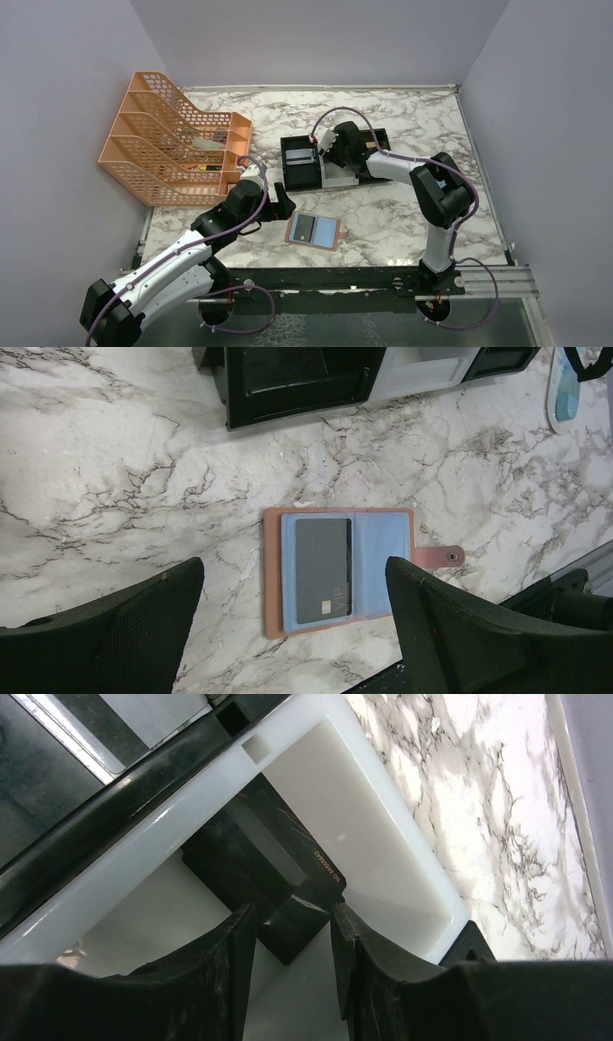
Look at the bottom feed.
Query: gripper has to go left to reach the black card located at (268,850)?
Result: Yep.
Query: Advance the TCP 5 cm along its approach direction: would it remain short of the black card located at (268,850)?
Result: Nope.
